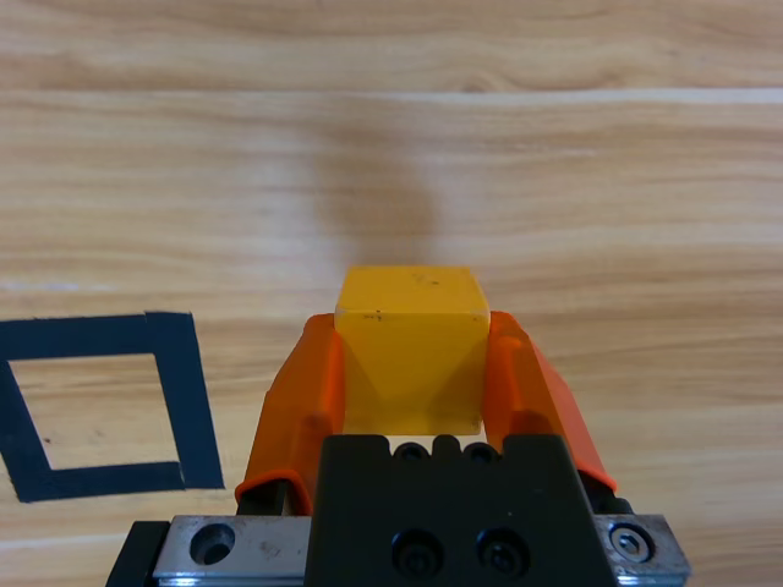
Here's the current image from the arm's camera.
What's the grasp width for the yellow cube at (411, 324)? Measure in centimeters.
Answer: Approximately 3.9 centimeters
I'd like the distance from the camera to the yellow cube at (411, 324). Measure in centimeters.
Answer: Approximately 13.1 centimeters
